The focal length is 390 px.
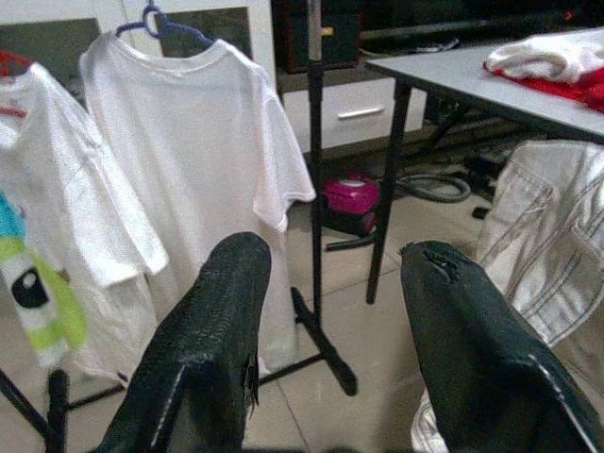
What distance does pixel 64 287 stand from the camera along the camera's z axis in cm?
69.4

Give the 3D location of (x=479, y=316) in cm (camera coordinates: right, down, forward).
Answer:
(3.0, 1.6, 6.6)

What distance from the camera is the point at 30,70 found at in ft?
1.559

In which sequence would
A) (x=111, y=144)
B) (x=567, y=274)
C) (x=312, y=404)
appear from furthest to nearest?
(x=312, y=404) > (x=111, y=144) > (x=567, y=274)

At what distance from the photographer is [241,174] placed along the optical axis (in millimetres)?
618

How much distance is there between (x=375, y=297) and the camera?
3.752 ft

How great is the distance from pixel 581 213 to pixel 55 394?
3.490 ft

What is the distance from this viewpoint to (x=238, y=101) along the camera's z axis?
0.565m

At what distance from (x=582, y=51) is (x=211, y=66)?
57.9 cm

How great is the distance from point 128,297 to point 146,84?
1.172 ft

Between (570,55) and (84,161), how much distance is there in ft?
2.425

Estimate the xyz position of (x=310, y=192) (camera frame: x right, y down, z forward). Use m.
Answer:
(0.009, -0.054, 0.618)

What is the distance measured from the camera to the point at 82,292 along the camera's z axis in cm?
66.1

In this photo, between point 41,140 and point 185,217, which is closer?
point 41,140

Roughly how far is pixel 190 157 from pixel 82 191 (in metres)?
0.176

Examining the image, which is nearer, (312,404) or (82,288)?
(82,288)

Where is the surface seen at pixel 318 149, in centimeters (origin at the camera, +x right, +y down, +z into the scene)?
(2.7, -14.5, 73.6)

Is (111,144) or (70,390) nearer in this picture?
(111,144)

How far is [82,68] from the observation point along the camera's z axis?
0.594 metres

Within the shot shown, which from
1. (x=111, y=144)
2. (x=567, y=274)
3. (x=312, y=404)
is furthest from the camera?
(x=312, y=404)

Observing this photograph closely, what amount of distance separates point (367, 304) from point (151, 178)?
0.729m

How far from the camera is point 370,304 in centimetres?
114.4

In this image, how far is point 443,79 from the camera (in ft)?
2.250
